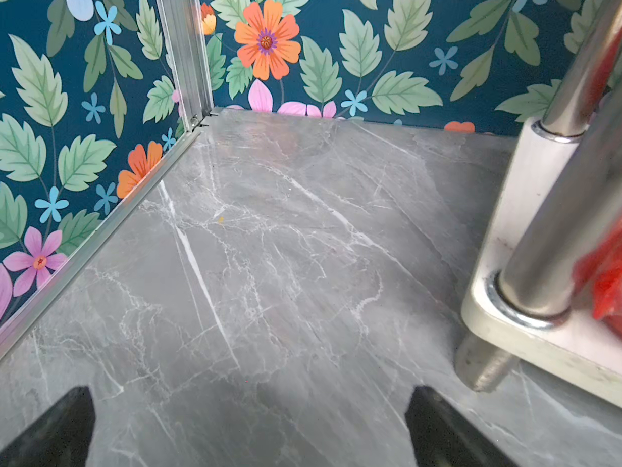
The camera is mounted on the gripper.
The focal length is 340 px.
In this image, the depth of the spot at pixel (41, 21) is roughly 0.244 meters.
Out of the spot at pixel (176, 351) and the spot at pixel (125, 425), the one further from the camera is the spot at pixel (176, 351).
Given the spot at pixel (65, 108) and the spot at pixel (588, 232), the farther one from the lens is the spot at pixel (65, 108).
